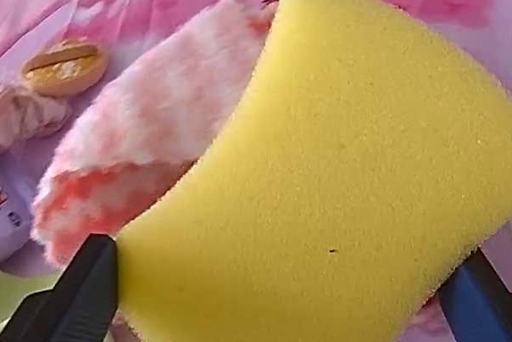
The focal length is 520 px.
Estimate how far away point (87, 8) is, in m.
0.356
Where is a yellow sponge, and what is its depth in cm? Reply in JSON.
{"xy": [366, 155], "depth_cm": 10.3}
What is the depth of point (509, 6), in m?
0.274
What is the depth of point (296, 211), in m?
0.102
